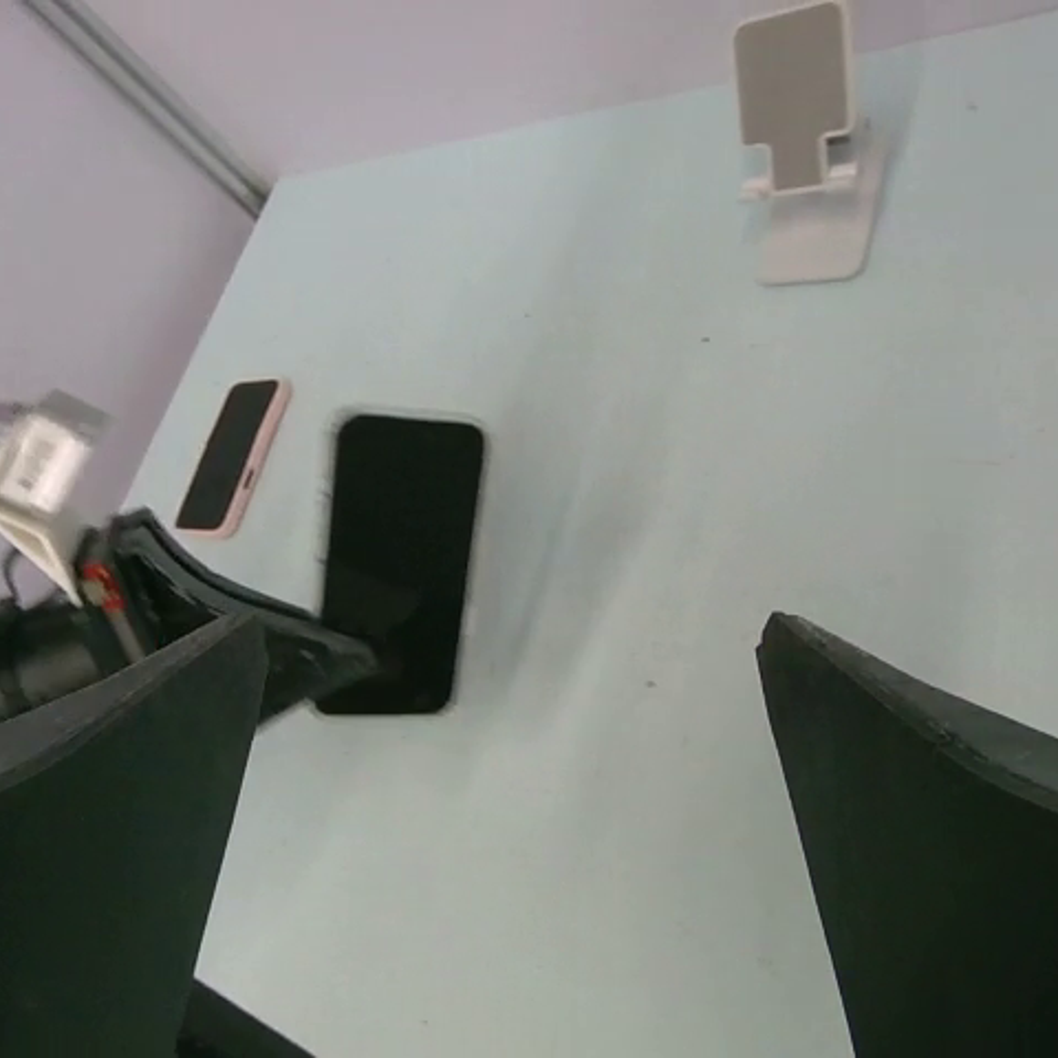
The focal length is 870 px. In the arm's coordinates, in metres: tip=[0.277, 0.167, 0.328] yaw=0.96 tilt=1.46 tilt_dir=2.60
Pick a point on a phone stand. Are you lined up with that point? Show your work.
Phone stand: at (818, 188)
Where the gripper would land if lowered straight down: (876, 887)
Gap right in the image ≈ 0.058 m (measured parallel to the ground, though from here the point appears left of the landing spot)
Gap up in the image ≈ 0.360 m
Image right, in the arm's axes = (cos(yaw), sin(yaw)) = (cos(0.96), sin(0.96)) = (0.574, 0.819)
Image up, in the arm's axes = (-sin(yaw), cos(yaw)) = (-0.819, 0.574)
Move = gap right × image right + gap up × image up = 0.058 × (0.574, 0.819) + 0.360 × (-0.819, 0.574) = (-0.262, 0.254) m
Target = tip + move = (0.277, 0.167) + (-0.262, 0.254) = (0.015, 0.421) m
Length of the move = √((-0.262)² + 0.254²) = 0.365 m
Lined up (within 0.02 m)? 0.365 ≥ 0.02, so no
